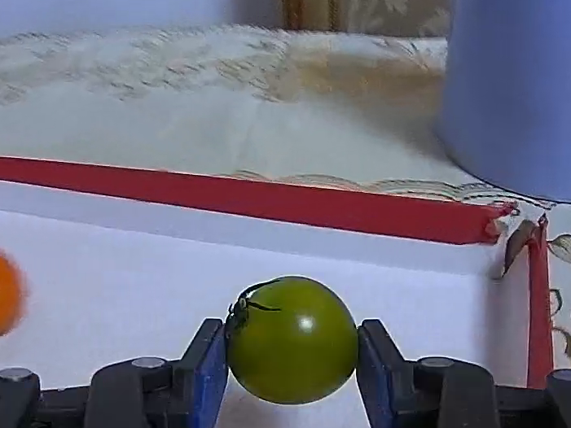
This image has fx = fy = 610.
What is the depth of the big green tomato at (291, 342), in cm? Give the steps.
Physical size: about 2.9 cm
Edges: (291, 277), (291, 403)
Size in the image = 403 - 277 = 126 px
Distance = focal length * physical size / size in the image = 610 * 2.9 / 126 = 14.0 cm
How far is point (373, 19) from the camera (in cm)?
85.2
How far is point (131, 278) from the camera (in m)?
0.28
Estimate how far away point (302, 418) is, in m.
0.21
